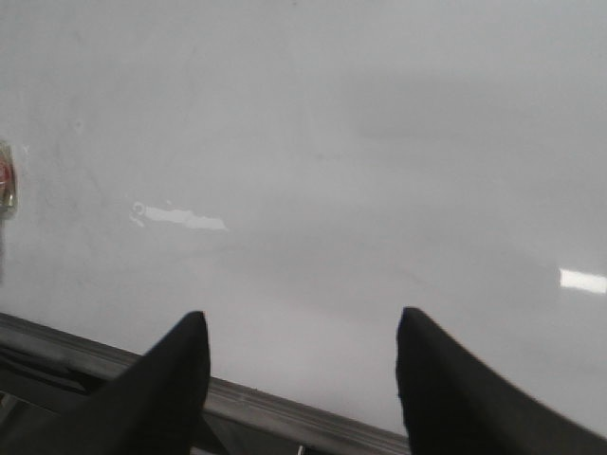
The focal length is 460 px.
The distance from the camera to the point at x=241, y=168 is 251 mm.
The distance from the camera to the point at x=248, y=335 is 260 mm.
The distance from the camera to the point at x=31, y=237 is 306 mm.
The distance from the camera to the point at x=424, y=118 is 217 mm.
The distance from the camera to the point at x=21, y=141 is 304 mm.
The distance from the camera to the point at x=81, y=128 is 287 mm.
